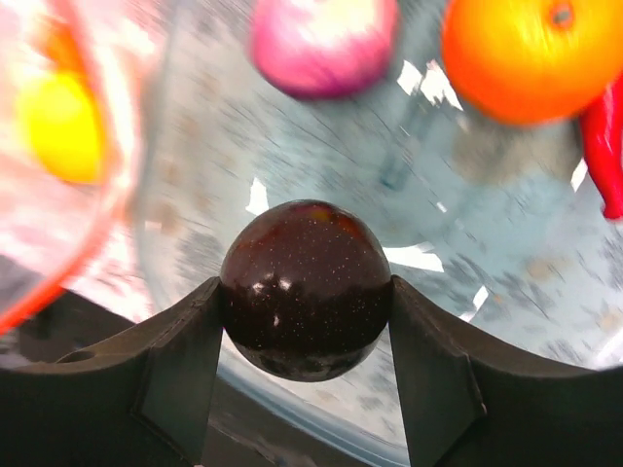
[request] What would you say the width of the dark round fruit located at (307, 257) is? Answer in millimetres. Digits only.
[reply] 58
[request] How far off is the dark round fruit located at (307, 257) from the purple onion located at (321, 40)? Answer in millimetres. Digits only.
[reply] 112
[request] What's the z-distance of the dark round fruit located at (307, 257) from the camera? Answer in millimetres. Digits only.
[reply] 120
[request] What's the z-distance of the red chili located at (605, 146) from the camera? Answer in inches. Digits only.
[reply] 6.9
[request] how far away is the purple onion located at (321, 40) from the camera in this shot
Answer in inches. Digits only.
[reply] 6.9
